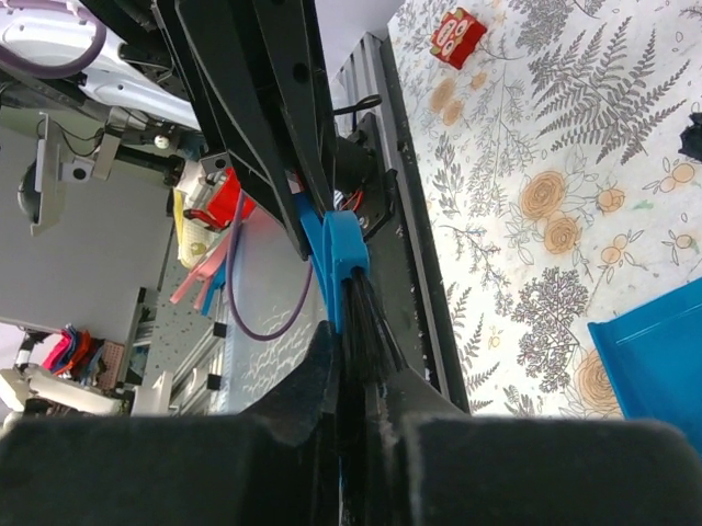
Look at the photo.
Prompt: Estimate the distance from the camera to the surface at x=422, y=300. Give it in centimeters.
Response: 44.6 cm

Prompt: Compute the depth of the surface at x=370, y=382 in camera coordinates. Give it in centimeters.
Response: 9.2 cm

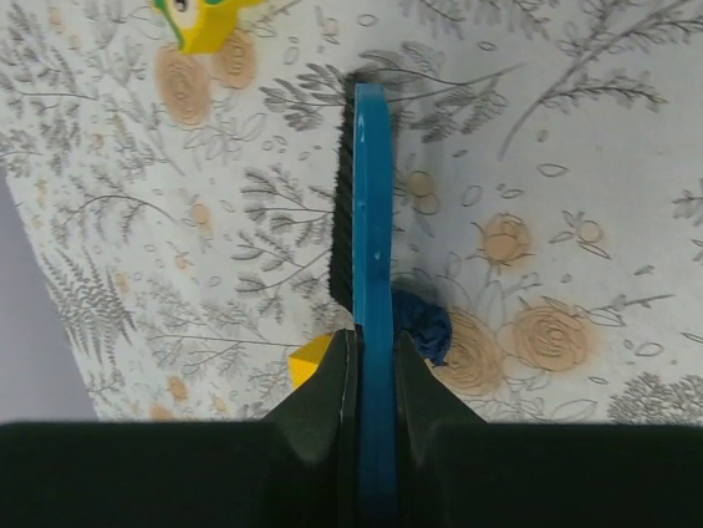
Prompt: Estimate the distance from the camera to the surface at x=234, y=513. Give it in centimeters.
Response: 3.3 cm

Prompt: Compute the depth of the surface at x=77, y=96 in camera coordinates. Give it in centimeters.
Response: 32.5 cm

